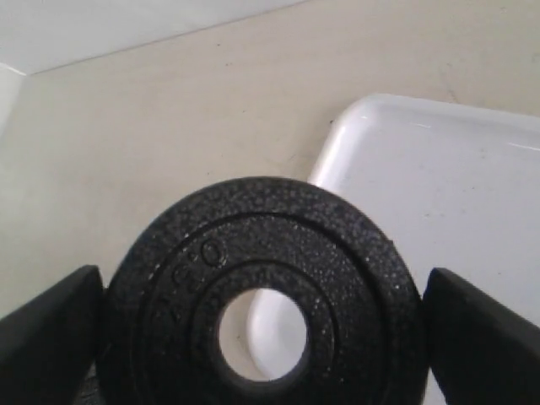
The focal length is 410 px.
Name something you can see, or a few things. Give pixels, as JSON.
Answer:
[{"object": "black plate", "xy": [261, 287]}]

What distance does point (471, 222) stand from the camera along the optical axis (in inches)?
8.74

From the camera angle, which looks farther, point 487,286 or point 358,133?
point 358,133

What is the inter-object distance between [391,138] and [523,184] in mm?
82

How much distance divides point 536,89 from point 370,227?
0.17 m

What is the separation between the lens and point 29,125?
0.81m

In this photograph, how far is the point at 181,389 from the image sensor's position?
0.10 meters

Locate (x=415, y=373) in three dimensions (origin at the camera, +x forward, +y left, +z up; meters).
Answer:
(0.100, -0.035, -0.045)

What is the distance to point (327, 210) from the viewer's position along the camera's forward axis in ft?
0.36

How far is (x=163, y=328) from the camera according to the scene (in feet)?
0.34

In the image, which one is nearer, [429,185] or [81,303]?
[81,303]

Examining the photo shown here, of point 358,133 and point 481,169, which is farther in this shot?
point 358,133

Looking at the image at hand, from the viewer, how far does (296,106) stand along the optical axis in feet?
1.12

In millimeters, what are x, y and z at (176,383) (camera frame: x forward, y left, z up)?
(101, 22, -48)

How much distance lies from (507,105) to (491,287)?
0.323 ft

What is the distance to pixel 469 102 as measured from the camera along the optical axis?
243 millimetres

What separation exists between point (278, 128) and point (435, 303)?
251mm

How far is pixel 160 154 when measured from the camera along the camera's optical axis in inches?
17.94
